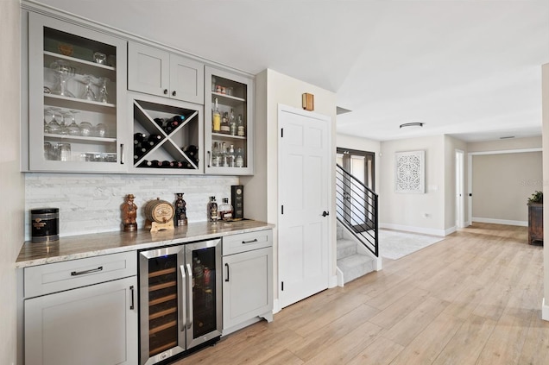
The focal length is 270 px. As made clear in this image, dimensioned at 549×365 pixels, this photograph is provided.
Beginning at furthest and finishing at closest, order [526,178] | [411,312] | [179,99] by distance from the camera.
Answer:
[526,178], [411,312], [179,99]

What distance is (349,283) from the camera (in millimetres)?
3555

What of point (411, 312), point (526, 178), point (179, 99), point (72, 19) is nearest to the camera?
point (72, 19)

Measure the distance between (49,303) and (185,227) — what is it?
1066mm

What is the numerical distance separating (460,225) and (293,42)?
774 centimetres

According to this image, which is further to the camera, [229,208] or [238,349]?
[229,208]

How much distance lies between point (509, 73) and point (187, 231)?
3.77 m

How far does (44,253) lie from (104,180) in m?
0.79

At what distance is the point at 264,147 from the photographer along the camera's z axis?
2.73 meters

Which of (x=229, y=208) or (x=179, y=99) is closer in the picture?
(x=179, y=99)

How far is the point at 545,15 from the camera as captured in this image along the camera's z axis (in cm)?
196

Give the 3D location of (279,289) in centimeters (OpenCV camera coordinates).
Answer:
(5, 112, 280)

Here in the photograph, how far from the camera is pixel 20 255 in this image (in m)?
1.50

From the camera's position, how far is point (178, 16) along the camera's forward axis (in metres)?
1.92

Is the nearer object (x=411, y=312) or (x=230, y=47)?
(x=230, y=47)

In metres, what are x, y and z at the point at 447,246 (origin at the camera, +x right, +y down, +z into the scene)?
(3.58, 1.32, 5.53)

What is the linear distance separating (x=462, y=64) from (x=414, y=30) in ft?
3.18

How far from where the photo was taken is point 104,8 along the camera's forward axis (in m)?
1.79

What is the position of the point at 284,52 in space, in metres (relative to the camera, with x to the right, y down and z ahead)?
(0.09, -1.20, 2.45)

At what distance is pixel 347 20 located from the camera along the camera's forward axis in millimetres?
2092

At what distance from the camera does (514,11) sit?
193cm

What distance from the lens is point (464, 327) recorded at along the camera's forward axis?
8.10ft

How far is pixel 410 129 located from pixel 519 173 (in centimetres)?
469
